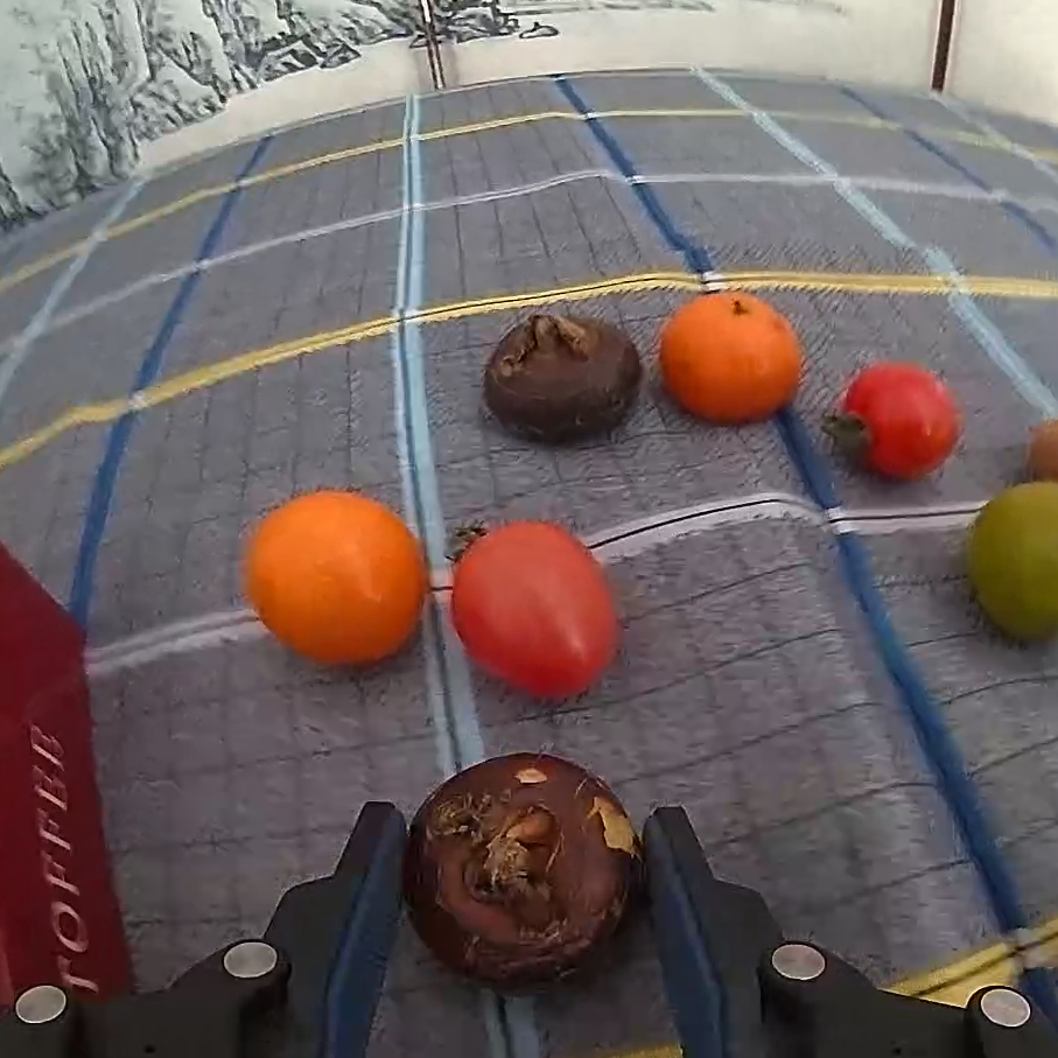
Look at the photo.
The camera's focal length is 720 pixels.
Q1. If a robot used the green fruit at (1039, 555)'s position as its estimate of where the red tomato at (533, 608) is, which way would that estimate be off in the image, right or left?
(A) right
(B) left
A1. A

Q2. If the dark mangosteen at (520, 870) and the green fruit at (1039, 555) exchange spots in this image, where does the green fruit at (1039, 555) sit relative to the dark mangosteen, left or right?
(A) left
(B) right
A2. A

